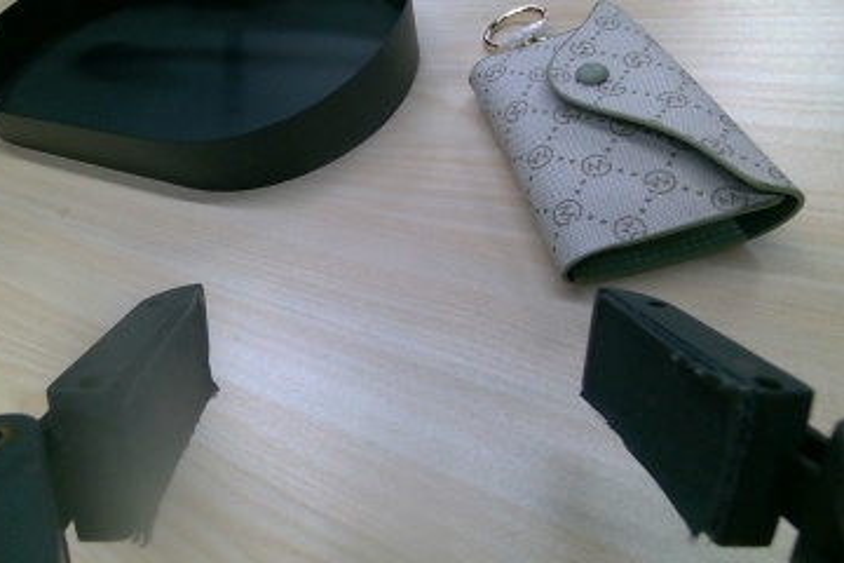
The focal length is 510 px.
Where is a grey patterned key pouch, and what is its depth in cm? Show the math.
Pixel: (652, 186)
Endpoints: (529, 191), (714, 101)
Span in pixels = sqrt((714 - 529)^2 + (191 - 101)^2) = 206 px
Real span ≈ 6.1 cm
Depth = focal length * real span / span in pixels = 510 * 6.1 / 206 = 15.1 cm
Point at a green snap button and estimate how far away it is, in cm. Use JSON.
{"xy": [591, 73], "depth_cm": 16.8}
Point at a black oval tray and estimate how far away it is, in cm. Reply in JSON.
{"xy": [207, 95], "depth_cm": 27.0}
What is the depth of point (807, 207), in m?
0.155
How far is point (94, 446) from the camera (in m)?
0.065
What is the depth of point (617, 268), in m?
0.155
